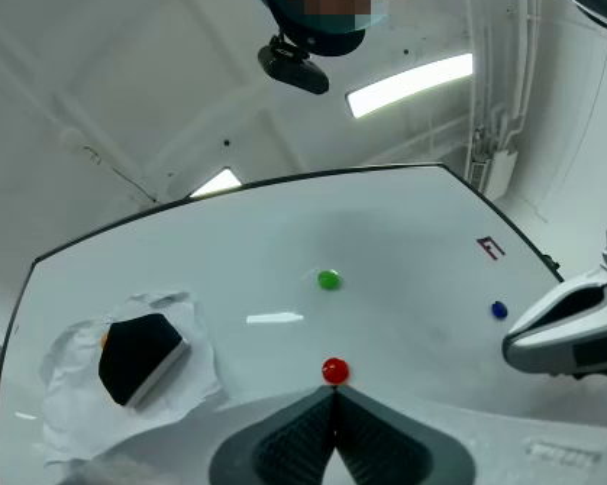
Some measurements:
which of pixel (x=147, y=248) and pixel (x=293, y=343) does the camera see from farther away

pixel (x=147, y=248)

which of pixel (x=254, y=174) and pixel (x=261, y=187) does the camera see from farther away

pixel (x=254, y=174)

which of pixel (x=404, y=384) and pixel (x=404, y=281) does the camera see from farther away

pixel (x=404, y=281)

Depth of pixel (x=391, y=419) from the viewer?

~2.3 in

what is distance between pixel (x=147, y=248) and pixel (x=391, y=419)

~17.9 in

